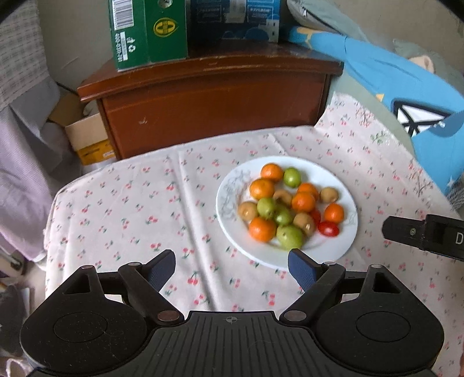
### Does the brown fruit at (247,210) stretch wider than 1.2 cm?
Yep

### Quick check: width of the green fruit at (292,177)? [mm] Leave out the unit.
27

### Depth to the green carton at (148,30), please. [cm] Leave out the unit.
22.1

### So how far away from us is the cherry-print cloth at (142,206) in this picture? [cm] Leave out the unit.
30.9

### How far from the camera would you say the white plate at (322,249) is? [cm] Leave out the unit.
25.1

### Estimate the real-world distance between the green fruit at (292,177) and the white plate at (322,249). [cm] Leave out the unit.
11.5

